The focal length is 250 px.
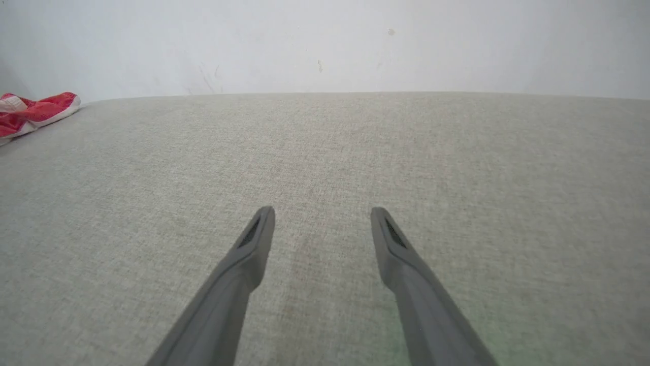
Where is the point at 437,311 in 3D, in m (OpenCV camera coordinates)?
(0.030, 0.029, 0.064)

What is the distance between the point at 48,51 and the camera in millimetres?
611

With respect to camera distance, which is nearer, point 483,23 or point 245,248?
point 245,248

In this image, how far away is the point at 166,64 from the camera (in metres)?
0.55

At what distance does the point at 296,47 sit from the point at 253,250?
46.2 centimetres

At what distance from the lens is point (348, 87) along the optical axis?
464 millimetres

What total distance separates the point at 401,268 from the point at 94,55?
2.817 feet

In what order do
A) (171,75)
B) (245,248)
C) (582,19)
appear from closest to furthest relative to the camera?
1. (245,248)
2. (582,19)
3. (171,75)

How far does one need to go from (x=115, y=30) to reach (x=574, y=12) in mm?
829

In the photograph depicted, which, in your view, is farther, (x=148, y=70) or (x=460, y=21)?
(x=148, y=70)

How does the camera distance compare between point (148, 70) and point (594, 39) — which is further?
point (148, 70)

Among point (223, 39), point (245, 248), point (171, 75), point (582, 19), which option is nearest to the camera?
point (245, 248)

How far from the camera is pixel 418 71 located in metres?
0.41

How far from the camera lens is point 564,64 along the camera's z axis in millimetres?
346

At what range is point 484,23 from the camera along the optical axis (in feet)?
1.13

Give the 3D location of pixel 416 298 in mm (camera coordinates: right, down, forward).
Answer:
(26, 28, 69)

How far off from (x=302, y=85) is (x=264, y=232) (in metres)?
0.46

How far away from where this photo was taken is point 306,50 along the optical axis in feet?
1.45

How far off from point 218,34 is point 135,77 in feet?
0.95

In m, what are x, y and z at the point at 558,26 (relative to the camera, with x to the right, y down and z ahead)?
(0.323, -0.237, 0.321)

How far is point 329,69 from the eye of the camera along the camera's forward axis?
45.3 centimetres

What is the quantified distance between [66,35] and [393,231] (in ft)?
2.96

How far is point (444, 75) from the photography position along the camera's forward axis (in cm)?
40.5
